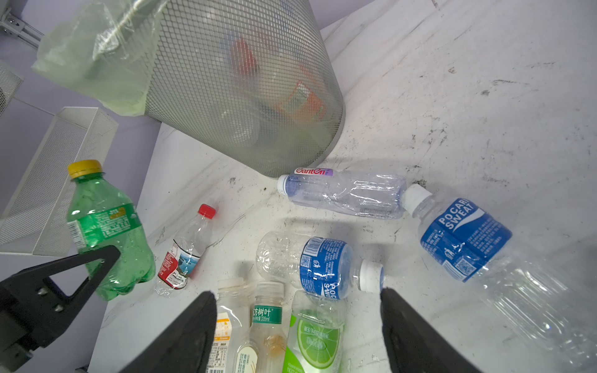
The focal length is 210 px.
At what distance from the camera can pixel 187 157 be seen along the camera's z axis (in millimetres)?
588

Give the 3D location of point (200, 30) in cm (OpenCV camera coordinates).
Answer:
(-7.0, -10.3, 15.4)

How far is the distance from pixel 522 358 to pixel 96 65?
40.6 cm

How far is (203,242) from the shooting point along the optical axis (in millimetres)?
416

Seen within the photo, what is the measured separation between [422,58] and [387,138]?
13.7 centimetres

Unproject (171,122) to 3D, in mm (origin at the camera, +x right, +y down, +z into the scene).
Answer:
(-134, -59, 228)

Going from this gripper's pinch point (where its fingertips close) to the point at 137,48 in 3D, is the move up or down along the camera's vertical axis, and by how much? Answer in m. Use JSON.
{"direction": "up", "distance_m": 0.133}

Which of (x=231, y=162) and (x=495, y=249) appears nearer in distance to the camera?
(x=495, y=249)

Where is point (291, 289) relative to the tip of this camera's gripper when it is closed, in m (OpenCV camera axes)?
(-0.005, 0.103, 0.220)

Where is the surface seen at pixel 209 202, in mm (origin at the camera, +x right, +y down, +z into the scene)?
(-195, 47, 477)

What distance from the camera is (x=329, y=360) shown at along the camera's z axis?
0.709 ft

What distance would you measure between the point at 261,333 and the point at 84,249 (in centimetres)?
22.6

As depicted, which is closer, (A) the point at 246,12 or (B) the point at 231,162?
(A) the point at 246,12

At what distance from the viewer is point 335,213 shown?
1.045 ft

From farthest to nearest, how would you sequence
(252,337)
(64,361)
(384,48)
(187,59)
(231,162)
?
1. (64,361)
2. (231,162)
3. (384,48)
4. (252,337)
5. (187,59)

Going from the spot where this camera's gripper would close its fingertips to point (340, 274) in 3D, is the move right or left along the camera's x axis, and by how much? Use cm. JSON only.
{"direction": "right", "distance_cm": 5.0}

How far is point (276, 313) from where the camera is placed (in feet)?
0.919

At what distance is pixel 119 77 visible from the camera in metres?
0.154

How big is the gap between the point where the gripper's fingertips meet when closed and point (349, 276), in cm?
16.2

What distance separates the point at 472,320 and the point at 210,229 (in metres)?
0.431

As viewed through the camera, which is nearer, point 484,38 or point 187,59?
point 187,59

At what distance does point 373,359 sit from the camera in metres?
0.236

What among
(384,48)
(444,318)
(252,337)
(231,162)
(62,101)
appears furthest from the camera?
(62,101)

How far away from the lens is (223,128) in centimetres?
23.5

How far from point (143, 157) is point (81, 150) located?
244 millimetres

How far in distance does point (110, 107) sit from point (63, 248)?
444 millimetres

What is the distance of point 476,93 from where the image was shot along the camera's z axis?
0.275 m
